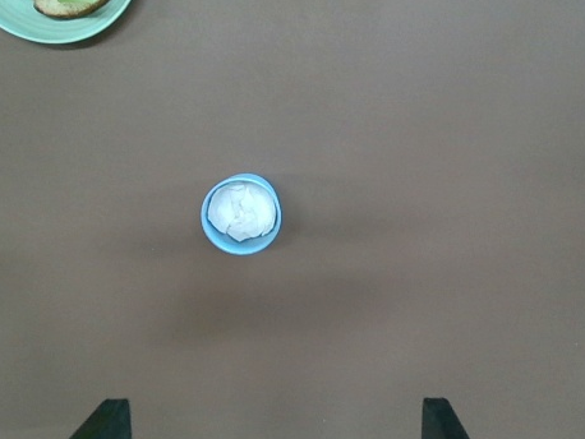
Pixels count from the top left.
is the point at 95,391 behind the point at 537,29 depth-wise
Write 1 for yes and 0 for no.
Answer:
1
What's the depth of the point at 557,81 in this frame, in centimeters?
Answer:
56.3 cm
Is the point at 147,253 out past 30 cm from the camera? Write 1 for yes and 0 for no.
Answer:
1
